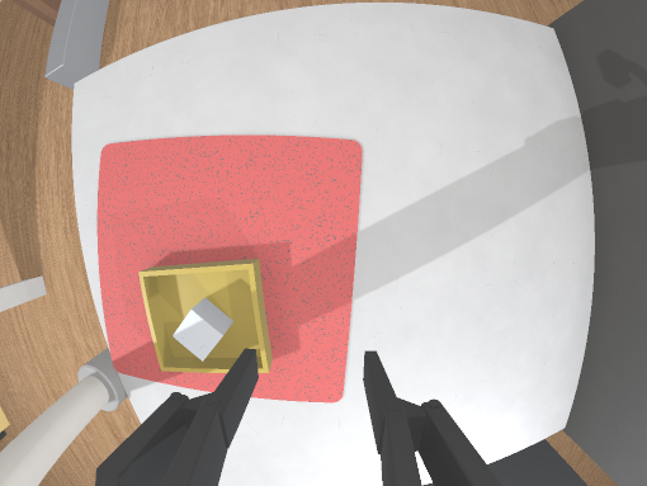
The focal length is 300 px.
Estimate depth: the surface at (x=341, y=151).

13.3 inches

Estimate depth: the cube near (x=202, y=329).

12.0 inches

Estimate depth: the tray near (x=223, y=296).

13.8 inches

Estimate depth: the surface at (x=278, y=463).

15.2 inches

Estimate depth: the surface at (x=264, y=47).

12.7 inches

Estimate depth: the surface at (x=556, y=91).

13.1 inches

